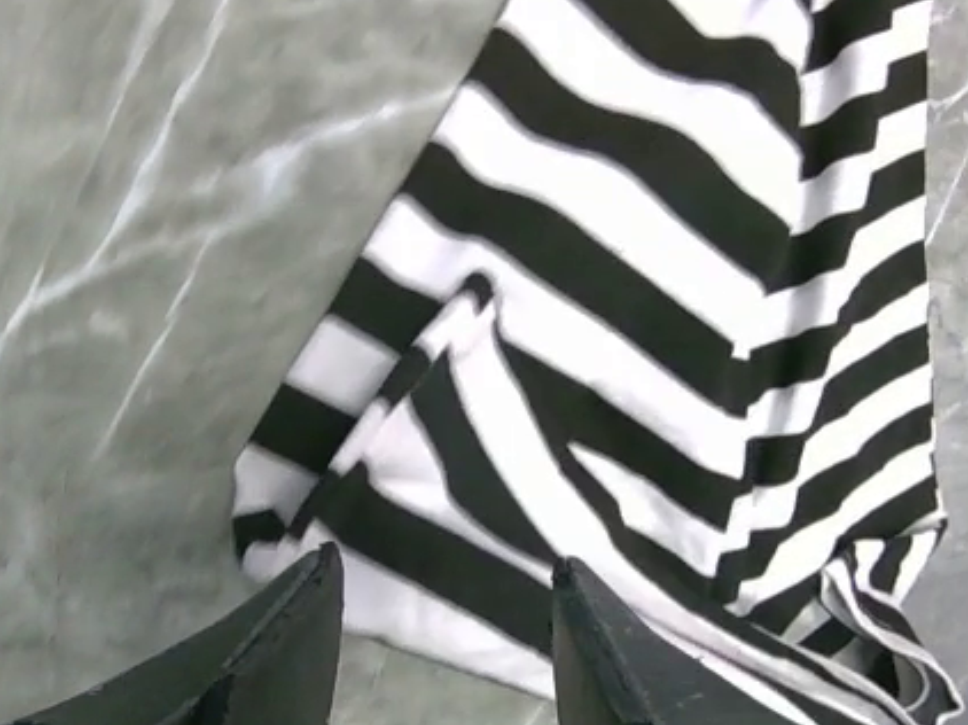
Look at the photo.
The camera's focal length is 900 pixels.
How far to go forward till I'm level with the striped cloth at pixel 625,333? roughly 0.127 m
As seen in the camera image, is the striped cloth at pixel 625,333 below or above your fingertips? above
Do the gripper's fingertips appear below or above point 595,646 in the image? above
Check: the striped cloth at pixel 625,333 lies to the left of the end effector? no
